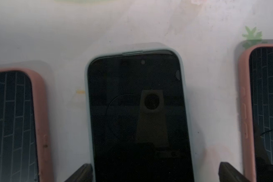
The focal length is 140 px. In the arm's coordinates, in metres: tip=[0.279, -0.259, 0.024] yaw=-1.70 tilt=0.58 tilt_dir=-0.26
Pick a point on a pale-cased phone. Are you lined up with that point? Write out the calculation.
Pale-cased phone: pixel (138, 114)
Spot straight below the gripper: (154, 161)
Offset right in the picture ~ -0.012 m
Offset up in the picture ~ 0.032 m
Picture right, in the arm's axes = (cos(yaw), sin(yaw)) = (cos(-1.70), sin(-1.70)) = (-0.129, -0.992)
Picture up, in the arm's axes = (-sin(yaw), cos(yaw)) = (0.992, -0.129)
Move = offset right * picture right + offset up * picture up = -0.012 * (-0.129, -0.992) + 0.032 * (0.992, -0.129) = (0.033, 0.008) m
Goal = tip + move = (0.279, -0.259) + (0.033, 0.008) = (0.312, -0.251) m
Distance to move = sqrt(0.033**2 + 0.008**2) = 0.034 m
Lined up (within 0.02 m)? 0.034 >= 0.02, so no
